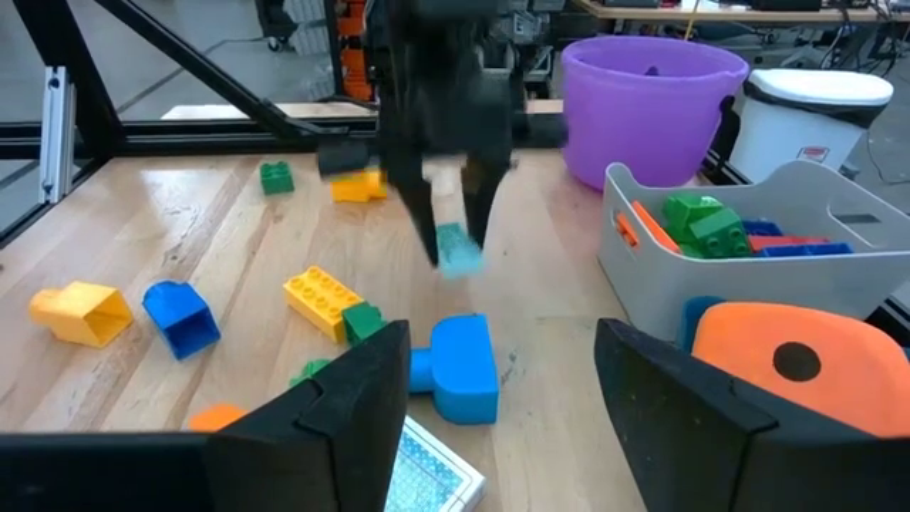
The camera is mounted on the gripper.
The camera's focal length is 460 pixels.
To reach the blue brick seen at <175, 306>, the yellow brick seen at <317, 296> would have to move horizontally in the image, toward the left.
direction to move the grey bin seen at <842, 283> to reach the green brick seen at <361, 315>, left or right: left
